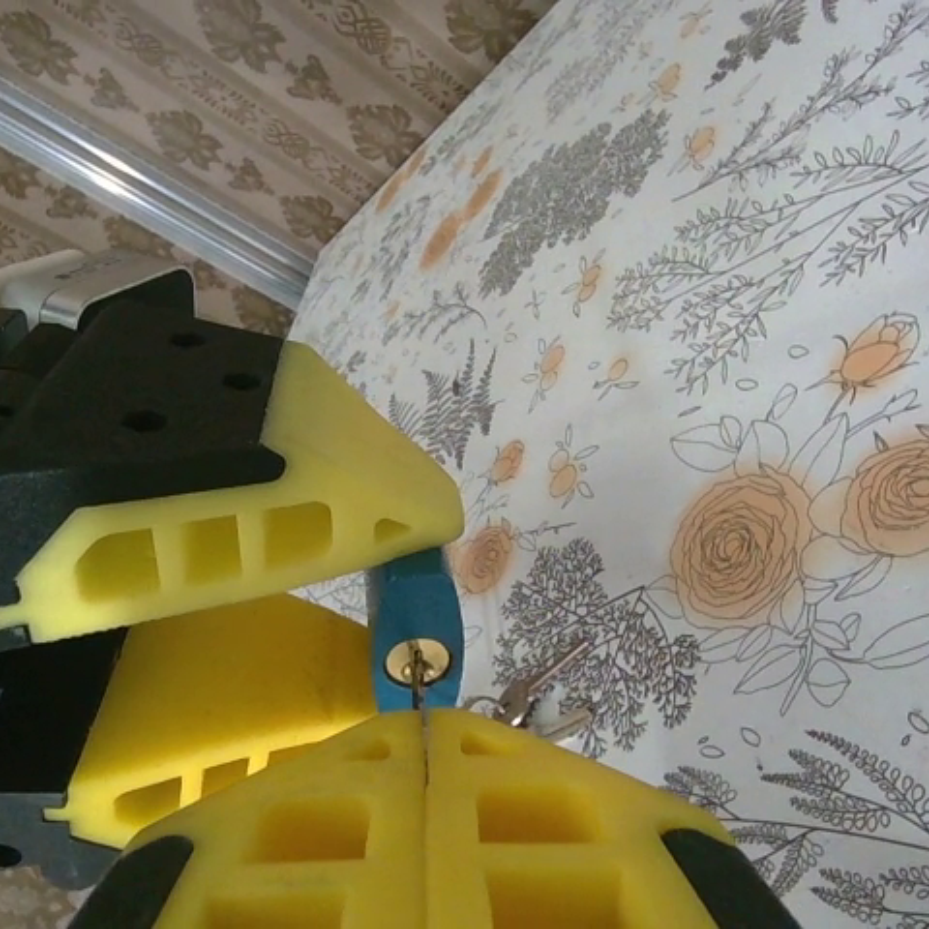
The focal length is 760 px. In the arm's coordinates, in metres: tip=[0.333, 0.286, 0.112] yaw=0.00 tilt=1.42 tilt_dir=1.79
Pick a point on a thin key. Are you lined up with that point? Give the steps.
Thin key: at (420, 689)
Spot straight below the gripper: (885, 907)
Error right in the picture ≈ -0.016 m
Error up in the picture ≈ 0.022 m
Picture right, in the arm's axes = (cos(yaw), sin(yaw)) = (cos(0.00), sin(0.00)) = (1.000, 0.000)
Picture up, in the arm's axes = (-sin(yaw), cos(yaw)) = (0.000, 1.000)
Move = error right × picture right + error up × picture up = -0.016 × (1.000, 0.000) + 0.022 × (0.000, 1.000) = (-0.016, 0.022) m
Target = tip + move = (0.333, 0.286) + (-0.016, 0.022) = (0.317, 0.308) m
Distance to move = √((-0.016)² + 0.022²) = 0.027 m
Lined up (within 0.02 m)? 0.027 ≥ 0.02, so no
